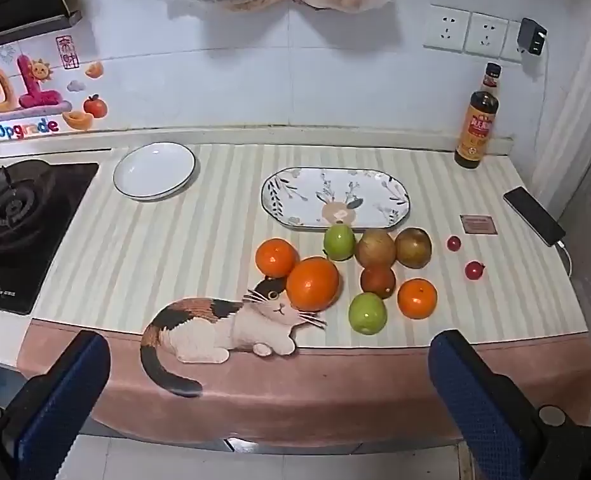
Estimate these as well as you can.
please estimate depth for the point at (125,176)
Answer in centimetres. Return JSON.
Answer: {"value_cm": 76.4}
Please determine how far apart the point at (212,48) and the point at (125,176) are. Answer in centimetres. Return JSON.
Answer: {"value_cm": 32.4}
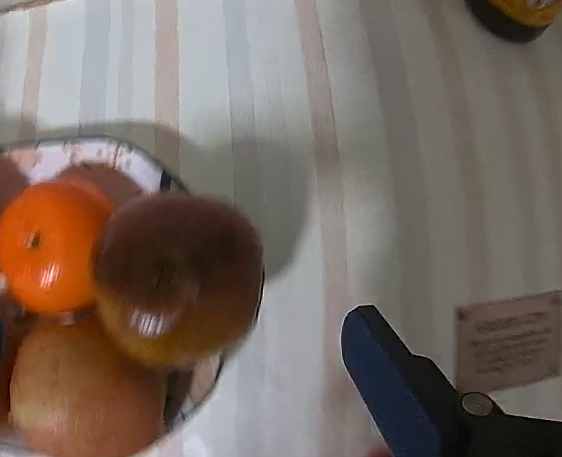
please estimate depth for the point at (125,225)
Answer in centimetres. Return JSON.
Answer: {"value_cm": 13.8}
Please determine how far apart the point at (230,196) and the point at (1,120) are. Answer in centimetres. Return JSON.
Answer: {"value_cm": 14.6}
